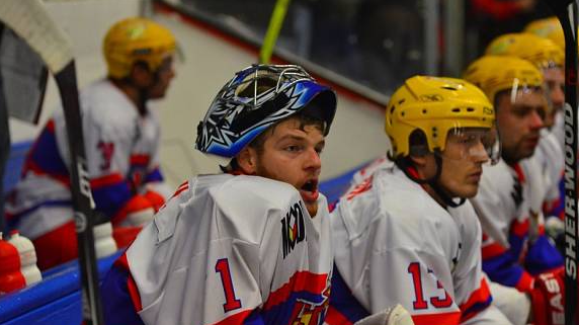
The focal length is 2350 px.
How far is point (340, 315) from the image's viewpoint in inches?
228

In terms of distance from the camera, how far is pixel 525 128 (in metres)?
7.67

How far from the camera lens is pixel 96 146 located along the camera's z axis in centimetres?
875

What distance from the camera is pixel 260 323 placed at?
176 inches

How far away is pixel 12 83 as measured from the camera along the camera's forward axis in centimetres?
804

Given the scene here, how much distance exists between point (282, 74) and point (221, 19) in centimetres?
788

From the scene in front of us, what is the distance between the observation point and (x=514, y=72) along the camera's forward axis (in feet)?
25.6

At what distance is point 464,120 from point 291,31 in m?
6.25

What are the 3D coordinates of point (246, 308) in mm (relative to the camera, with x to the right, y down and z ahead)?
(-81, 275, 4434)

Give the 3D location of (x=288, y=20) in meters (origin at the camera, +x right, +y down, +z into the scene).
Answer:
(0.00, -0.75, 12.41)

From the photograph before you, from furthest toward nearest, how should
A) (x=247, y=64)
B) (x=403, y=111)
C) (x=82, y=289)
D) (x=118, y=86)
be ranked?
(x=247, y=64), (x=118, y=86), (x=403, y=111), (x=82, y=289)

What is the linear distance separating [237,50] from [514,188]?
4780 mm

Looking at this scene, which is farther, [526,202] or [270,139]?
[526,202]

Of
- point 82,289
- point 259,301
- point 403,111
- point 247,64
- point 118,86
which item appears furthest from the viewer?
point 247,64

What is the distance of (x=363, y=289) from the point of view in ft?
18.8

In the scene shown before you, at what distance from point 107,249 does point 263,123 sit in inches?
84.3

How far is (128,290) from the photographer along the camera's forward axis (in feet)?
15.1

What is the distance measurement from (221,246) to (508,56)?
4.41 m

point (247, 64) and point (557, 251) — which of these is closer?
point (557, 251)

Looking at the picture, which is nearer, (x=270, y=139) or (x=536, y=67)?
(x=270, y=139)

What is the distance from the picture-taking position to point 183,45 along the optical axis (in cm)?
1276

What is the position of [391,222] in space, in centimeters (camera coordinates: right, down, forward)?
(24, 14, 566)

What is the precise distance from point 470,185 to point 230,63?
20.2 feet
